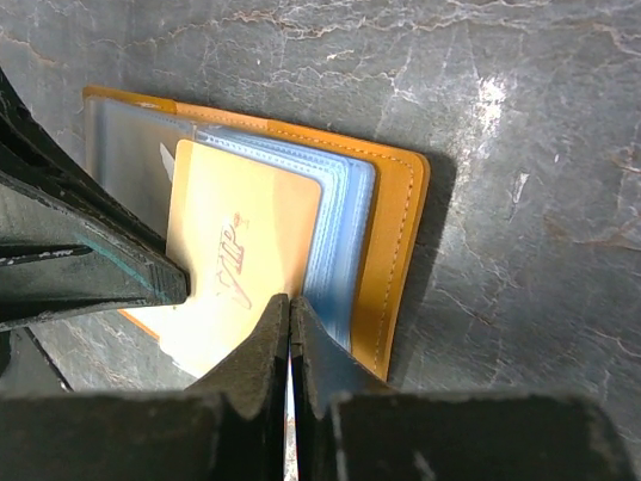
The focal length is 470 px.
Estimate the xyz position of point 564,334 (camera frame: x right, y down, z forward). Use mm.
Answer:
(59, 23, 115)

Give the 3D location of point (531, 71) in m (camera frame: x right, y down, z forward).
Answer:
(0.048, -0.039, 0.110)

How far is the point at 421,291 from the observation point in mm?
135

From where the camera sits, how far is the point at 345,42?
13.7 centimetres

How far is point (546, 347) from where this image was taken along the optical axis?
118 mm

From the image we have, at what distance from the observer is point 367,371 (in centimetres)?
8.7

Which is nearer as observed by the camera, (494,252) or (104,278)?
(494,252)

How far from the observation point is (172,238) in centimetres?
16.9

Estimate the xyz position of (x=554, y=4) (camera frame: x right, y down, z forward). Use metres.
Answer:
(0.051, -0.052, 0.106)

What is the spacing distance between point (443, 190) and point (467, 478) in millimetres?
103

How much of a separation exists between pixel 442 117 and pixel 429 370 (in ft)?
0.233

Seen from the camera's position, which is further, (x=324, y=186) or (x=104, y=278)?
(x=104, y=278)

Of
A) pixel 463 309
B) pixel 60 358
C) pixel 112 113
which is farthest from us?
pixel 60 358

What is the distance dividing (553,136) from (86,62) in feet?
0.677

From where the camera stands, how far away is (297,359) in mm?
96

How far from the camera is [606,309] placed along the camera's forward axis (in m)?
0.109

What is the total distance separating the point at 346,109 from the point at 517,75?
0.155ft

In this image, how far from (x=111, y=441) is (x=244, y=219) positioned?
123 mm

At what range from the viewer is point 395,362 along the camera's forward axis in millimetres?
143

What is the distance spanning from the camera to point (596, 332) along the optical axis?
0.363 feet

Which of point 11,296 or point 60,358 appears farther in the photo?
point 60,358

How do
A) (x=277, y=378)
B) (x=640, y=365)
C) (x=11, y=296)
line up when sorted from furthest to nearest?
(x=11, y=296)
(x=640, y=365)
(x=277, y=378)

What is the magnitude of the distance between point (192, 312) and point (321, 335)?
81 millimetres
